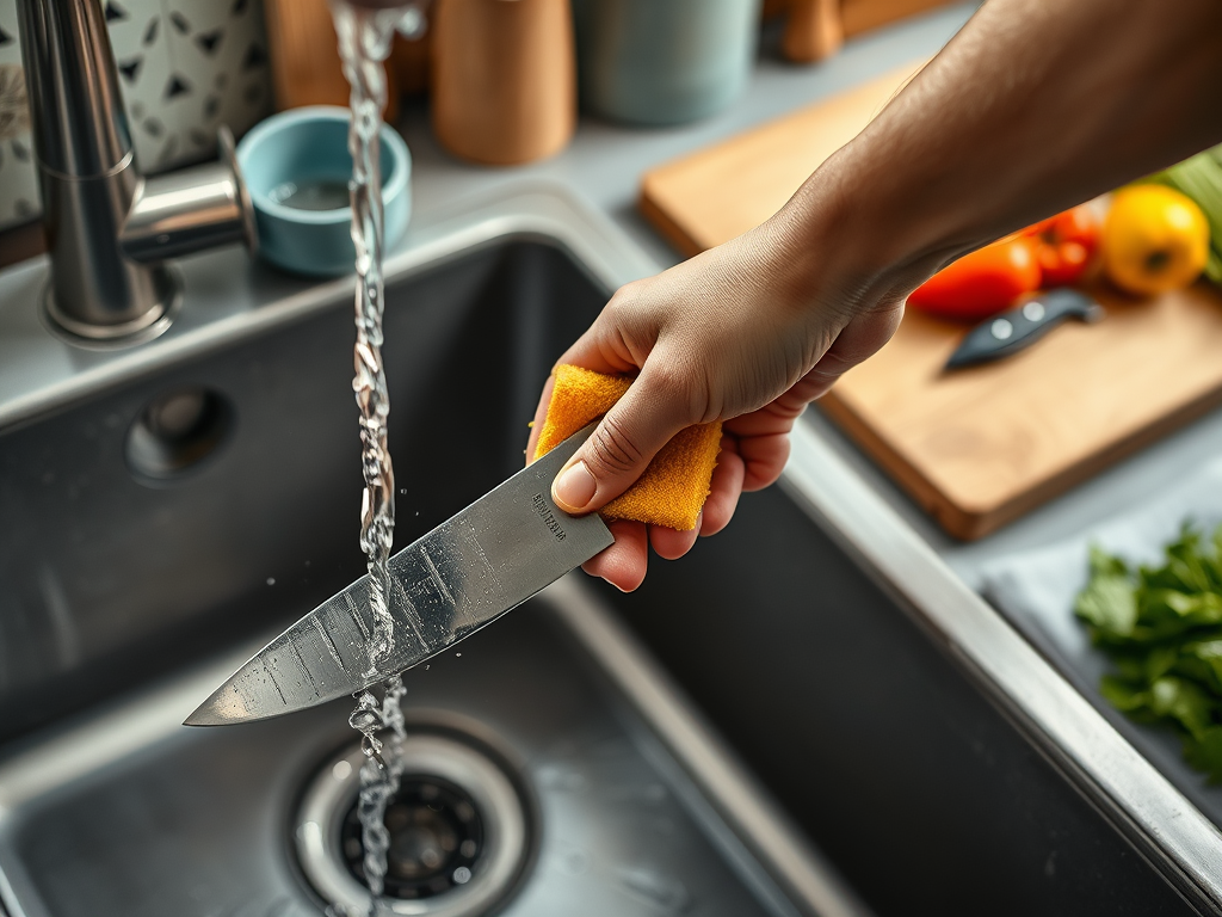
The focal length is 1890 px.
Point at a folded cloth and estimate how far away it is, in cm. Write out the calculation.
Position in the image: (661, 477)
Endpoints: (554, 389), (703, 504)
Size in the image = √((703 - 554)² + (504 - 389)²) = 188 px
True size ≈ 8.2 cm
Distance = focal length × true size / size in the image = 1890 × 8.2 / 188 = 82.4 cm
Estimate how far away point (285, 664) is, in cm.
79.3
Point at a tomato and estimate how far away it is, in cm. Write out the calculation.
Position in the image: (981, 282)
Endpoints: (911, 305), (1035, 259)
Size in the image = √((1035 - 911)² + (305 - 259)²) = 132 px
True size ≈ 6.7 cm
Distance = focal length × true size / size in the image = 1890 × 6.7 / 132 = 95.9 cm
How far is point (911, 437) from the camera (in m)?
0.915
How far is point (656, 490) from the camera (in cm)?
82.1
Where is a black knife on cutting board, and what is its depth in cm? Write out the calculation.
Position in the image: (1023, 326)
Endpoints: (946, 361), (1088, 297)
Size in the image = √((1088 - 946)² + (361 - 297)²) = 156 px
True size ≈ 7.9 cm
Distance = focal length × true size / size in the image = 1890 × 7.9 / 156 = 95.7 cm
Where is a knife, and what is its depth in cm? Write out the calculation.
Position in the image: (420, 599)
Endpoints: (186, 724), (593, 426)
Size in the image = √((593 - 186)² + (724 - 426)²) = 504 px
True size ≈ 21.3 cm
Distance = focal length × true size / size in the image = 1890 × 21.3 / 504 = 79.9 cm
